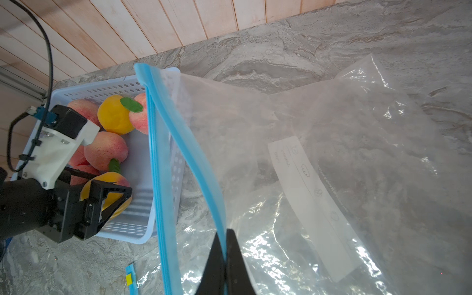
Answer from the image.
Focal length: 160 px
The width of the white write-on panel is 56 mm.
